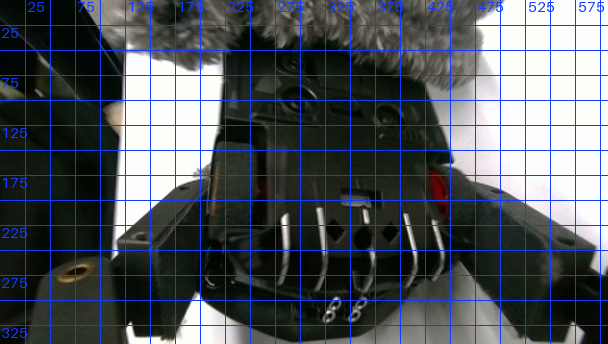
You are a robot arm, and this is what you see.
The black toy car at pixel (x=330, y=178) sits sixty-seven millimetres from the camera.
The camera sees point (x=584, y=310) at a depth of fifty-eight millimetres.
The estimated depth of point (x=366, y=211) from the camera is sixty-six millimetres.
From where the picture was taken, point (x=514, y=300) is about sixty-seven millimetres away.
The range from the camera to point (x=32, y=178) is two hundred six millimetres.
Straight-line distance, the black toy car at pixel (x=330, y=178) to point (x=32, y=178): two hundred thirty-three millimetres.
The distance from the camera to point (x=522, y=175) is one hundred eleven millimetres.
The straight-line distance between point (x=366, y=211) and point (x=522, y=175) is seventy-nine millimetres.
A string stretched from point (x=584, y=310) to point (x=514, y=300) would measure eleven millimetres.
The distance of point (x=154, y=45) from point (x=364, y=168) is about fifty-seven millimetres.
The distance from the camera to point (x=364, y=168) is seventy-two millimetres.
